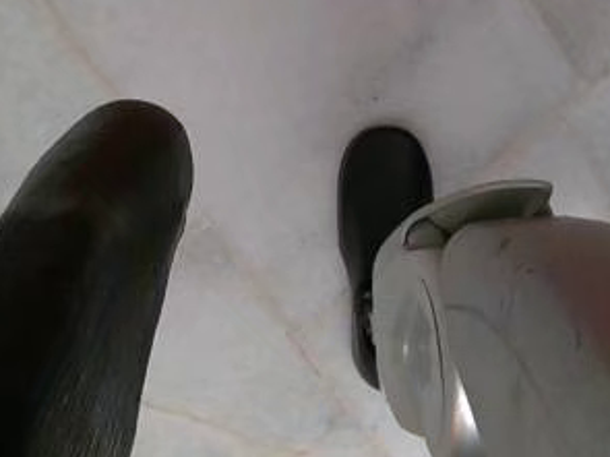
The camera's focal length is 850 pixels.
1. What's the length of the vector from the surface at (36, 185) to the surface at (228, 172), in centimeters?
53.7cm
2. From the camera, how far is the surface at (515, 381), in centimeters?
19.5cm
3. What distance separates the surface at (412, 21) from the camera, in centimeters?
59.8cm
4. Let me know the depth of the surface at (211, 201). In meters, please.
0.621m
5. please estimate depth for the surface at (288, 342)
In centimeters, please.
63.9cm
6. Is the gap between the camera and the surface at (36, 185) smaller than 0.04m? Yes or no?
no
